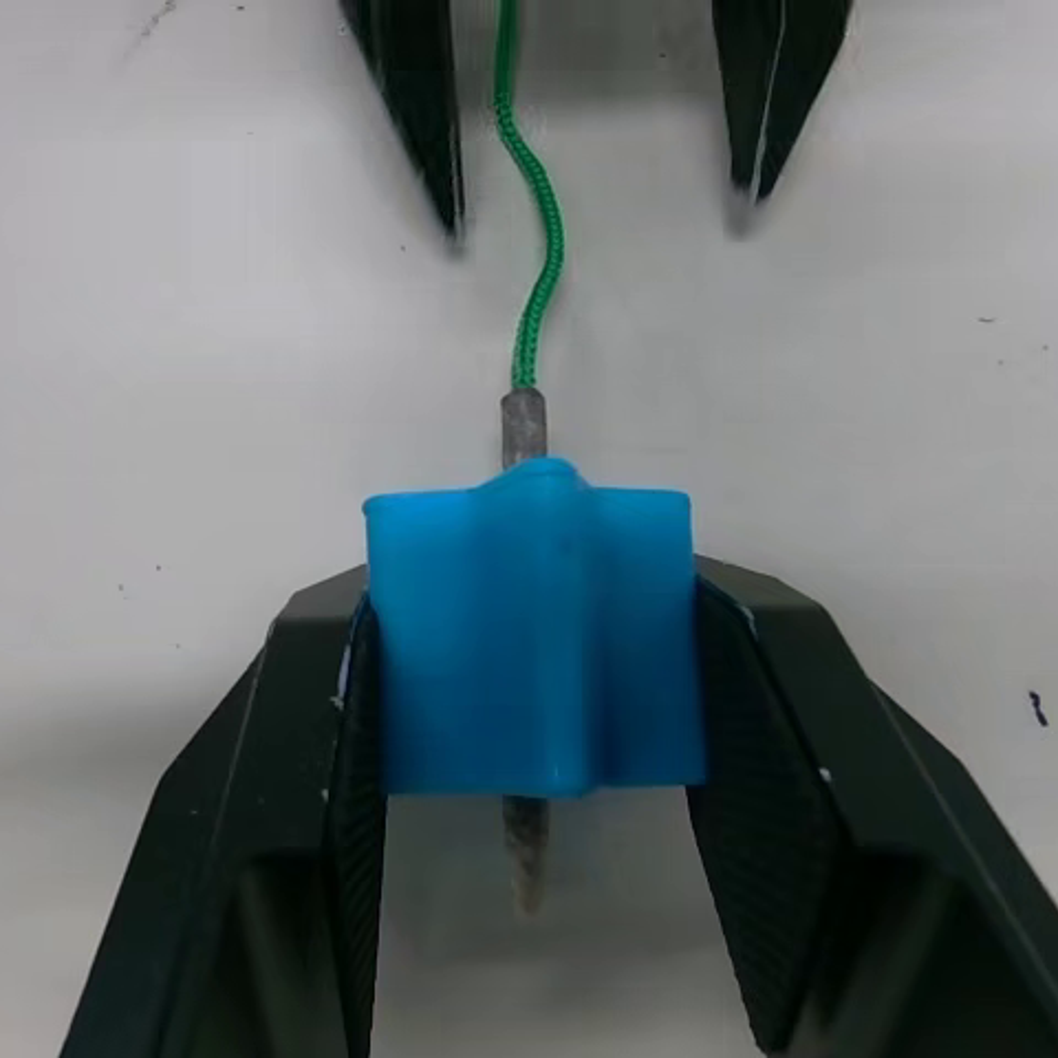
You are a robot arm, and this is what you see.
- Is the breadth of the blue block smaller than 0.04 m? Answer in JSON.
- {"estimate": true}
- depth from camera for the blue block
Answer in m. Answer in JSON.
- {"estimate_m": 0.077}
